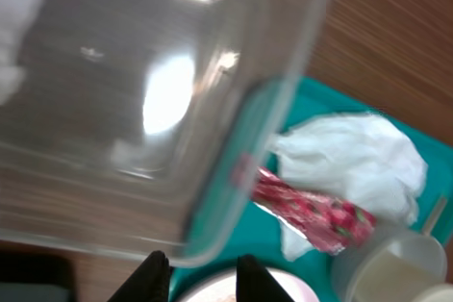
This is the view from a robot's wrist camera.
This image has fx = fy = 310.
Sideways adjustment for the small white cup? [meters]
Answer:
0.174 m to the right
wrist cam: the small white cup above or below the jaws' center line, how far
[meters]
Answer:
0.156 m down
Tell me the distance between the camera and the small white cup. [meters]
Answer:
~0.267 m
